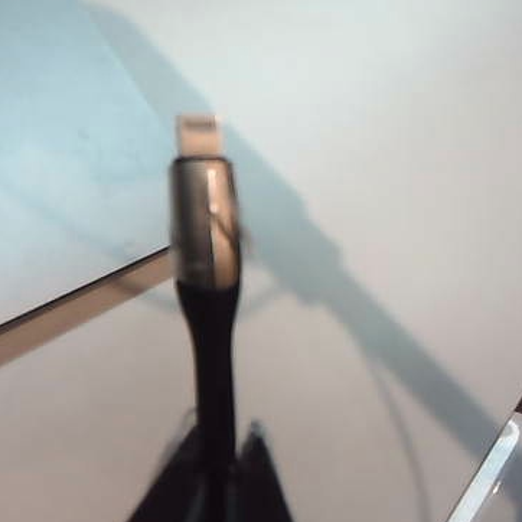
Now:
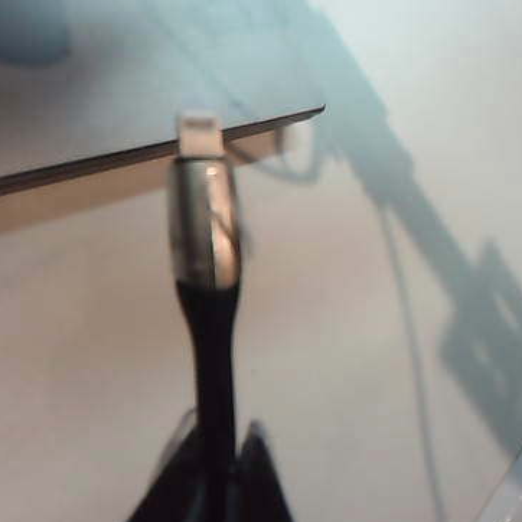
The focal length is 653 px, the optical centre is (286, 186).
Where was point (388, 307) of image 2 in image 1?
[310, 387]
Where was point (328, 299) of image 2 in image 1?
[246, 393]
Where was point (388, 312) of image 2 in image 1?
[311, 391]
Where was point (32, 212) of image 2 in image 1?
out of view
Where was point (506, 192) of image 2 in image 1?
[433, 246]
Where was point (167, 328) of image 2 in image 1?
[87, 456]
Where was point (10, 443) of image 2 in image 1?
out of view
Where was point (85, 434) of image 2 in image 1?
out of view
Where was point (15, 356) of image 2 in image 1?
out of view
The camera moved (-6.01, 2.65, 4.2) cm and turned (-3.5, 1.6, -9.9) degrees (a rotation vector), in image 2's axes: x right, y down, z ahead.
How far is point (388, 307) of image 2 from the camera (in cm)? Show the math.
Same point in image 1: (310, 387)
Lens distortion: small
With the camera's turn undone = (310, 387) rotated by (3.5, -1.6, 9.9) degrees = (261, 344)
Shift in x = 261 − 388 = -127 px
Pixels from centre = 261 − 286 = -25 px
Depth = (focal length × move right − pixels from centre × move ahead) / shift = (653 × (-6.01) − (-25) × 4.2) / (-127) = (-3924.53 − (-105)) / (-127) = -3819.53 / (-127) = 30.1 cm
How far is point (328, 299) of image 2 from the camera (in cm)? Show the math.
Same point in image 1: (246, 393)
Lens distortion: small
With the camera's turn undone = (246, 393) rotated by (3.5, -1.6, 9.9) degrees = (197, 339)
Shift in x = 197 − 328 = -131 px
Pixels from centre = 197 − 286 = -89 px
Depth = (focal length × move right − pixels from centre × move ahead) / shift = (653 × (-6.01) − (-89) × 4.2) / (-131) = (-3924.53 − (-373.8)) / (-131) = -3550.73 / (-131) = 27.1 cm
